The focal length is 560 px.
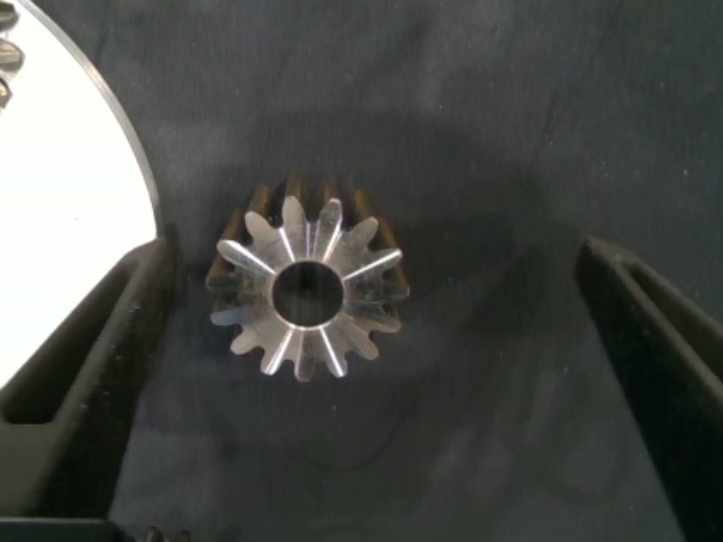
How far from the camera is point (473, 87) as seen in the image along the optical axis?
12.6 cm

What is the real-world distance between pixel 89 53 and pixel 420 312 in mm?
98

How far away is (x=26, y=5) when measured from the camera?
0.107 meters

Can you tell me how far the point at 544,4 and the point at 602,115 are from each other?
2.8 centimetres

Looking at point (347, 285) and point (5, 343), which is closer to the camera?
point (347, 285)

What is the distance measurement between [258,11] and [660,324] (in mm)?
99

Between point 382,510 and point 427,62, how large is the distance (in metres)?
0.128

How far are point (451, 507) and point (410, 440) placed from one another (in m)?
0.029

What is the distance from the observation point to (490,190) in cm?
13.5

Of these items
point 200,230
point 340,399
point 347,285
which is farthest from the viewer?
point 340,399

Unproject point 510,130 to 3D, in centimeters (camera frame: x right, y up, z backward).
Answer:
(3.4, 3.2, -13.0)

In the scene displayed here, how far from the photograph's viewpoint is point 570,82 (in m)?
0.128

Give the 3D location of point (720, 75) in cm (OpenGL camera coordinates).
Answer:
(8.0, 4.4, -13.0)

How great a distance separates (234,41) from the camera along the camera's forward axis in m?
0.118

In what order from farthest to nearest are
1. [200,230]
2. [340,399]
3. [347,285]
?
1. [340,399]
2. [200,230]
3. [347,285]

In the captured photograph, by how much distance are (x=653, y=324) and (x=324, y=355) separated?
63 mm

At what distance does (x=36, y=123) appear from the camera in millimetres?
114

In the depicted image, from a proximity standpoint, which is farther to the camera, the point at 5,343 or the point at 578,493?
the point at 578,493

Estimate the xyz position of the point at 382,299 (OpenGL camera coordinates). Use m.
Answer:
(0.004, -0.006, -0.114)

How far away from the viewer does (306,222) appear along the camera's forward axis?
0.362ft

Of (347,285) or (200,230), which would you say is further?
(200,230)

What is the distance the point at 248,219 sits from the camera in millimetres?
107

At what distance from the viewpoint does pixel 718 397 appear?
8.4cm
